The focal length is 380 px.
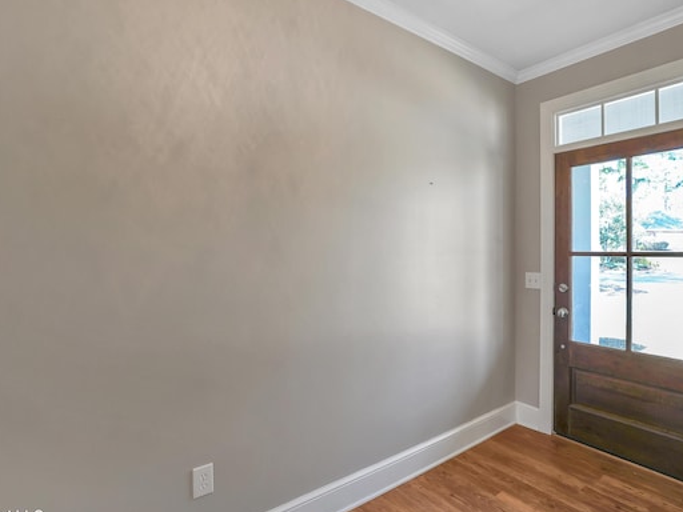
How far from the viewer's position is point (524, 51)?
257 cm

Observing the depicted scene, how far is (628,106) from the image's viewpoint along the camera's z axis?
7.65 ft

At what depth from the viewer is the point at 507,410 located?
2826 millimetres

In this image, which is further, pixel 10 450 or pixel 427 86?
pixel 427 86

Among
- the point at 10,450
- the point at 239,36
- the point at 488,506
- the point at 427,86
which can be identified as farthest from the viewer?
the point at 427,86

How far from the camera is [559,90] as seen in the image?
8.72 ft

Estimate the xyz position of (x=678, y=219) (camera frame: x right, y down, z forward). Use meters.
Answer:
(1.94, -0.21, 2.10)

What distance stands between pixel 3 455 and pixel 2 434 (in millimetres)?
68

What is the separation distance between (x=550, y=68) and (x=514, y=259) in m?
1.41

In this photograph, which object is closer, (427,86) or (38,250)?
(38,250)

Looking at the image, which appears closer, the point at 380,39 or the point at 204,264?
the point at 204,264

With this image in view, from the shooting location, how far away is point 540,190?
8.97 ft

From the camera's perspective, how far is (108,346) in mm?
1349

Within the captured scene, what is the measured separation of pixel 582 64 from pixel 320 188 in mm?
2120

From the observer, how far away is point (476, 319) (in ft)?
8.60

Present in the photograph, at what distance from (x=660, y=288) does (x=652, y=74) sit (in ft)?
4.21

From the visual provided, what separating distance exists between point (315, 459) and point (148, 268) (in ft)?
3.90

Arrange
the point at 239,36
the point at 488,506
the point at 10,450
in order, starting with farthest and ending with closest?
1. the point at 488,506
2. the point at 239,36
3. the point at 10,450

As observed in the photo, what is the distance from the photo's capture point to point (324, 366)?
6.12 feet

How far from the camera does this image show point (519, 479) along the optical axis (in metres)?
2.16

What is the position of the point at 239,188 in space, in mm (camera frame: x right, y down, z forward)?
(-430, -285, 1615)

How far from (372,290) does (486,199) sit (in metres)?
1.24

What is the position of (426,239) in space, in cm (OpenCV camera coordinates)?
(53, -10, 231)
